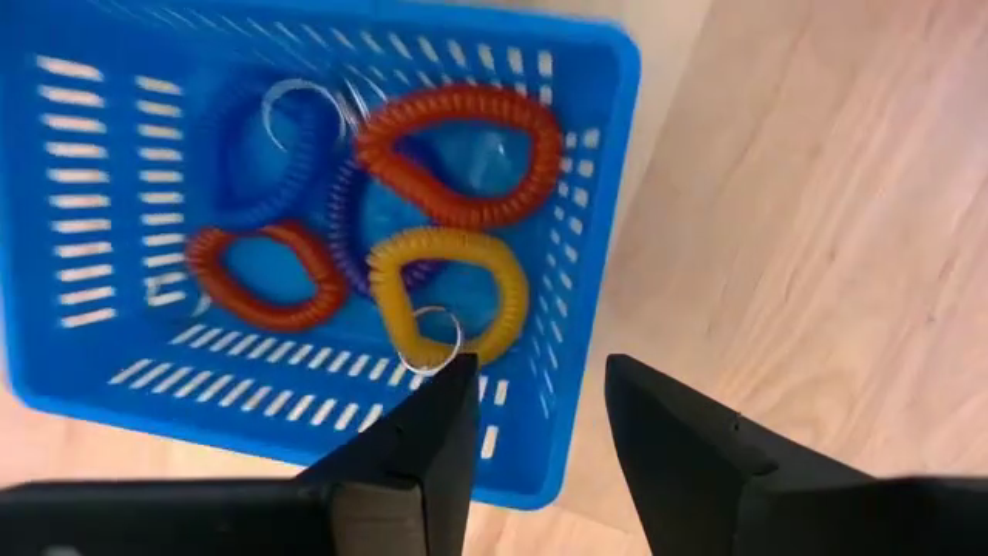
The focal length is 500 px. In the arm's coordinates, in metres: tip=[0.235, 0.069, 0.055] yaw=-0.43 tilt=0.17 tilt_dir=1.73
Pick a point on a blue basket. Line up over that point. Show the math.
Blue basket: at (595, 184)
Where the gripper would land: (544, 345)
Offset right in the picture ~ 0.010 m
Offset up in the picture ~ 0.040 m
Picture right, in the arm's axes = (cos(yaw), sin(yaw)) = (cos(-0.43), sin(-0.43)) = (0.909, -0.417)
Picture up, in the arm's axes = (-sin(yaw), cos(yaw)) = (0.417, 0.909)
Move = offset right * picture right + offset up * picture up = 0.010 * (0.909, -0.417) + 0.040 * (0.417, 0.909) = (0.026, 0.032) m
New position = tip + move = (0.235, 0.069) + (0.026, 0.032) = (0.261, 0.101) m
Length of the move = sqrt(0.026**2 + 0.032**2) = 0.041 m
Already lined up (within 0.02 m)? 0.041 >= 0.02, so no
